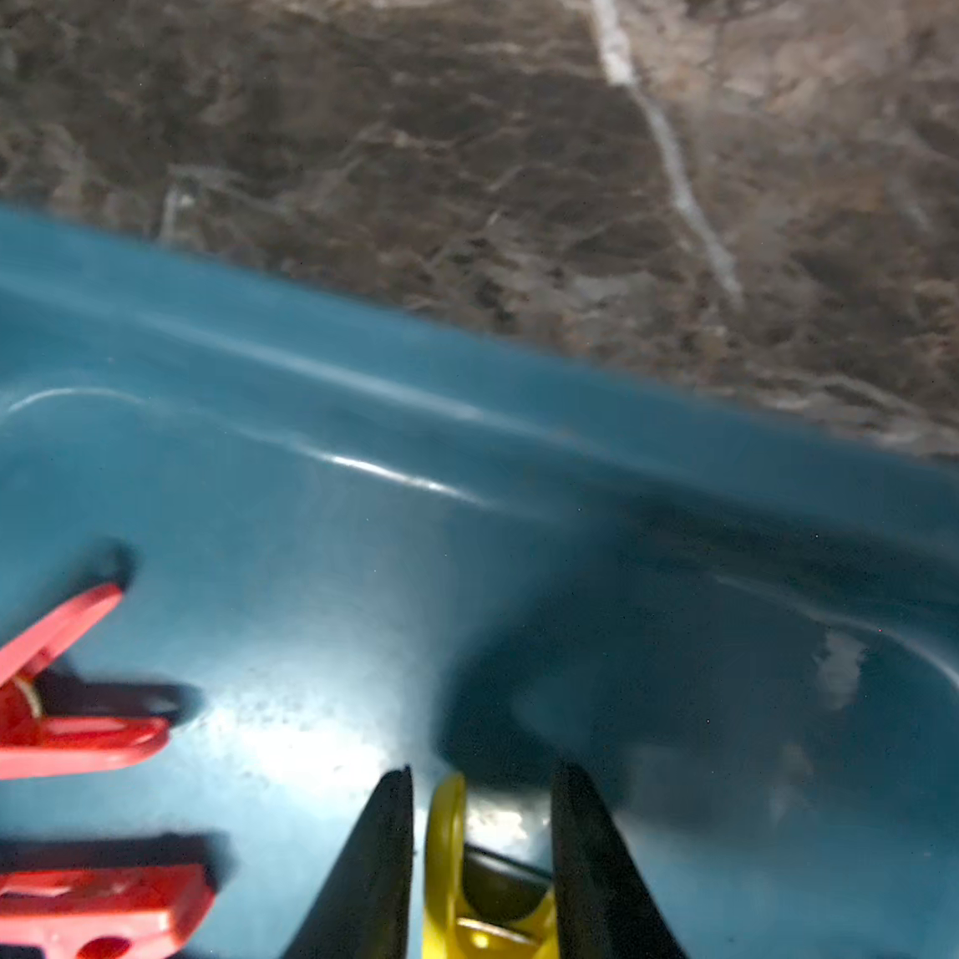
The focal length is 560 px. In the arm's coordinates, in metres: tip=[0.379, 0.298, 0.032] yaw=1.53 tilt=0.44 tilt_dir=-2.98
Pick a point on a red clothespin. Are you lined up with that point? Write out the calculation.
Red clothespin: pixel (78, 911)
Spot straight below the gripper: (483, 755)
Offset right in the picture ~ -0.075 m
Offset up in the picture ~ -0.027 m
Picture right, in the arm's axes = (cos(yaw), sin(yaw)) = (cos(1.53), sin(1.53)) = (0.041, 0.999)
Picture up, in the arm's axes = (-sin(yaw), cos(yaw)) = (-0.999, 0.041)
Move = offset right * picture right + offset up * picture up = -0.075 * (0.041, 0.999) + (-0.027) * (-0.999, 0.041) = (0.024, -0.076) m
New position = tip + move = (0.379, 0.298) + (0.024, -0.076) = (0.403, 0.222) m
Distance to move = sqrt(0.024**2 + (-0.076)**2) = 0.080 m
Lined up (within 0.02 m)? 0.080 >= 0.02, so no
